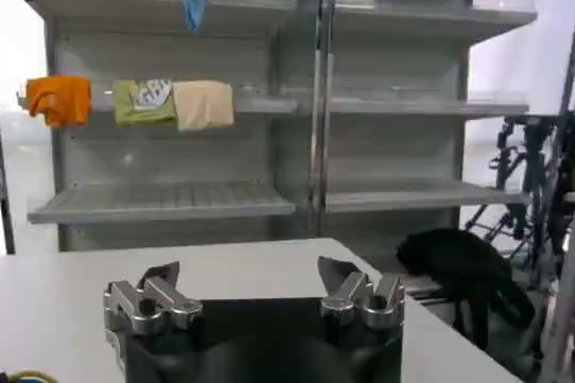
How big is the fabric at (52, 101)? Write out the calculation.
Real size ~ 18.8 cm
Opposite edges: (27, 101), (90, 101)
Size in pixels = 90 - 27 = 63 px
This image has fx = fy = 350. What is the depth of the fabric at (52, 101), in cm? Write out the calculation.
Distance from the camera = focal length * real size / size in pixels = 350 * 18.8 / 63 = 104.4 cm
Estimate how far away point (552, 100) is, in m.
2.049
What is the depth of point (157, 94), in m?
1.128
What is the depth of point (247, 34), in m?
1.516
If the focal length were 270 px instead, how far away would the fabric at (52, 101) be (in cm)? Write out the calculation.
Distance from the camera = focal length * real size / size in pixels = 270 * 18.8 / 63 = 80.6 cm
